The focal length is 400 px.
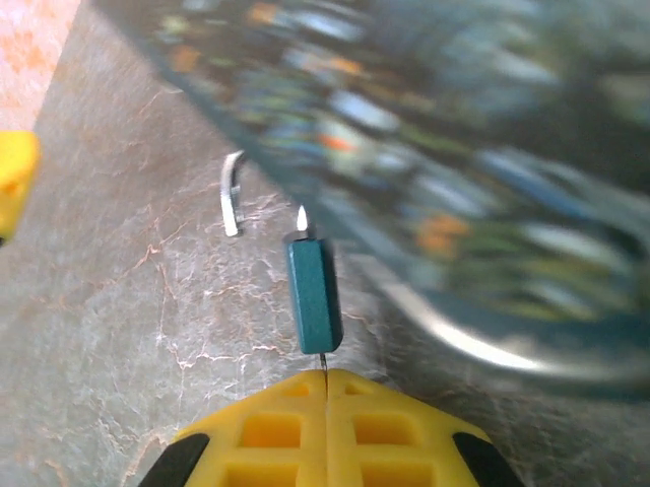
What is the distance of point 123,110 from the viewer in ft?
0.997

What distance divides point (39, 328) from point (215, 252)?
22.0 centimetres

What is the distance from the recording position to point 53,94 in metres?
0.496

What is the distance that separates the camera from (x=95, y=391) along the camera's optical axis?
212mm

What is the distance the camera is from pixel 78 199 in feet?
1.045

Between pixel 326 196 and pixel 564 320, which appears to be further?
pixel 326 196

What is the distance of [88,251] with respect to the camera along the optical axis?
27.3 centimetres

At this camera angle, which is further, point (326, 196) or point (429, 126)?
point (326, 196)

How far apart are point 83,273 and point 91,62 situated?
266 mm

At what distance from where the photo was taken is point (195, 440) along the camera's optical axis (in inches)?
2.46

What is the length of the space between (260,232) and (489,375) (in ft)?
0.322

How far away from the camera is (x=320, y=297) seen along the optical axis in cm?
8.4

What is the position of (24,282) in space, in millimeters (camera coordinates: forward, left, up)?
(356, 275, -38)

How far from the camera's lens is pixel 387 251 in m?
0.116

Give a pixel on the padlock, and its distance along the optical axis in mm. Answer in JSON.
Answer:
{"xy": [310, 294], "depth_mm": 84}

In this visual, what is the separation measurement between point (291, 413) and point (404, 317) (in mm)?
47

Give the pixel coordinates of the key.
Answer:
(323, 359)

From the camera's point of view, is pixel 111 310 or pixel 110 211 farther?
pixel 110 211

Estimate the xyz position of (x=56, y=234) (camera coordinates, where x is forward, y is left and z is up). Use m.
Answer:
(0.332, 0.230, 0.004)
